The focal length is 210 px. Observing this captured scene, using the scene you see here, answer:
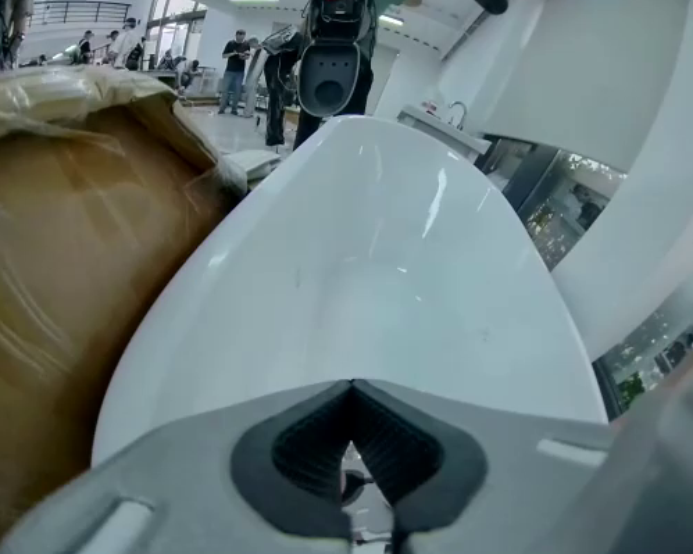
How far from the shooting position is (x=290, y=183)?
0.879 feet

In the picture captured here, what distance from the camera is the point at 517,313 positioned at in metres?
0.442

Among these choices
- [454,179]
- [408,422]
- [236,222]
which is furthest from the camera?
[454,179]

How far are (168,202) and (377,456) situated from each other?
0.237 m

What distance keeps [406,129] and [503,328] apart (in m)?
0.831

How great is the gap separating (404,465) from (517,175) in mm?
1469

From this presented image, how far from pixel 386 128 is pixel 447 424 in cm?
94.7

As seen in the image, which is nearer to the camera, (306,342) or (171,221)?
(171,221)

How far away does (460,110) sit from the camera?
115.3 cm

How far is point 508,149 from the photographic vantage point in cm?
122.6

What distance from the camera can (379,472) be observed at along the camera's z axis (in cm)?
7.9

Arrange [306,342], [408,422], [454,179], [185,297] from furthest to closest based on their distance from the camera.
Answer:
[454,179]
[306,342]
[185,297]
[408,422]

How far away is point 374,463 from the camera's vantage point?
0.082 metres

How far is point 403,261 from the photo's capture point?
871 mm

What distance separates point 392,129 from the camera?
2.441ft

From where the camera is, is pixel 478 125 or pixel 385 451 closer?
pixel 385 451

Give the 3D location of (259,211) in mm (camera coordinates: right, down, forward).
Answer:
(-90, -68, 203)

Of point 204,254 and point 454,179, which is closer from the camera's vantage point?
point 204,254

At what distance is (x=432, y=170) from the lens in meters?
0.784

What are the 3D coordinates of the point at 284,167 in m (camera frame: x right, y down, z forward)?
(-0.093, -0.162, 0.284)

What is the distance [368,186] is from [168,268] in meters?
0.776

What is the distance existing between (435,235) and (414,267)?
157mm

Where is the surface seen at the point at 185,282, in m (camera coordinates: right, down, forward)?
(-0.114, 0.004, 0.128)
